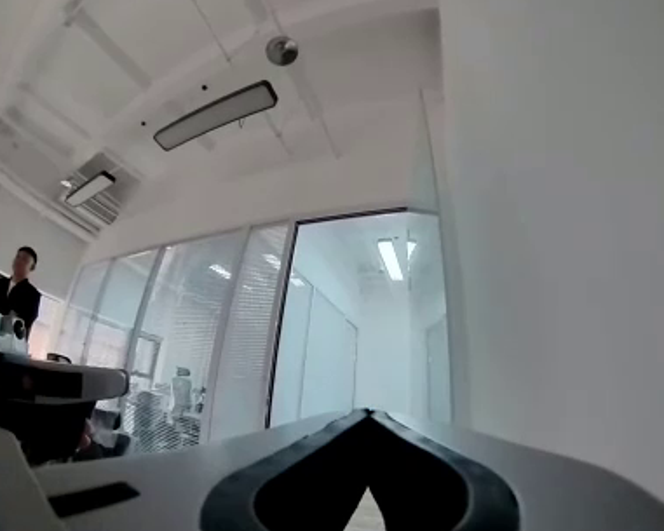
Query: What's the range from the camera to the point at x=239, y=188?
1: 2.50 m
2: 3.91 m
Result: 1
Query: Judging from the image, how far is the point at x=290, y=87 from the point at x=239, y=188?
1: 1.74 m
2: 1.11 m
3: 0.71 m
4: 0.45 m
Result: 2
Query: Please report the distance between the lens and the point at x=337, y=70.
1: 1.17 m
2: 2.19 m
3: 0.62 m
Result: 2
